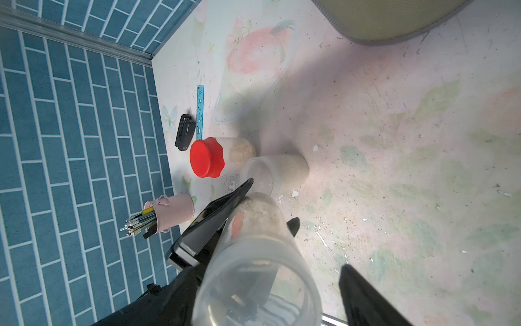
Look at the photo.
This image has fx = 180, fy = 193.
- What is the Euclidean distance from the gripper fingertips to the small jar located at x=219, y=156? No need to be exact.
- Around 26 centimetres, I'd say.
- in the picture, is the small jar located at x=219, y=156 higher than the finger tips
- Yes.
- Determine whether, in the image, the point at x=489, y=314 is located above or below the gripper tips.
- In the image, the point at x=489, y=314 is below the gripper tips.
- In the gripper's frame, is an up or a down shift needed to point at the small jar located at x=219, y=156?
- It's down.
